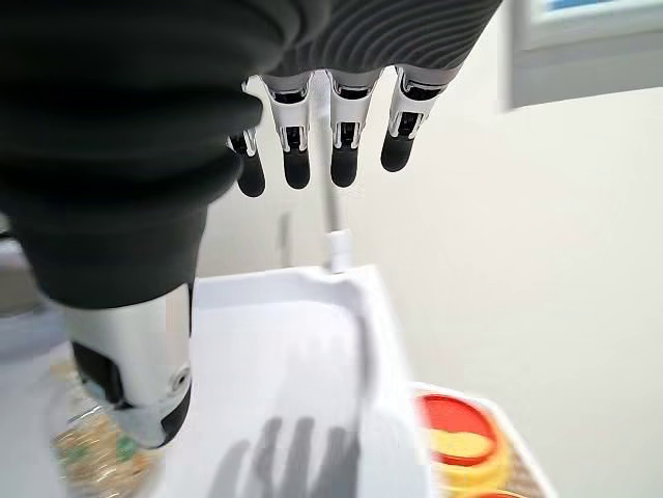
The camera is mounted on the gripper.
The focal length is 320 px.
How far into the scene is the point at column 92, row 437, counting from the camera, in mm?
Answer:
From the lens, the point at column 92, row 437 is about 192 millimeters away.
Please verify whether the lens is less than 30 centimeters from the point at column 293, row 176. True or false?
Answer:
true
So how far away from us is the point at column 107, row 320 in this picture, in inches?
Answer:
From where the picture was taken, the point at column 107, row 320 is about 1.8 inches away.
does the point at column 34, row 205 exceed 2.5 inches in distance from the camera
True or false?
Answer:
false
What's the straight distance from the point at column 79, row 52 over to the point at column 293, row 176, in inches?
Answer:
The point at column 293, row 176 lies at a distance from the point at column 79, row 52 of about 4.1 inches.
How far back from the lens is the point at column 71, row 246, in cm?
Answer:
The distance from the camera to the point at column 71, row 246 is 3.9 centimeters.
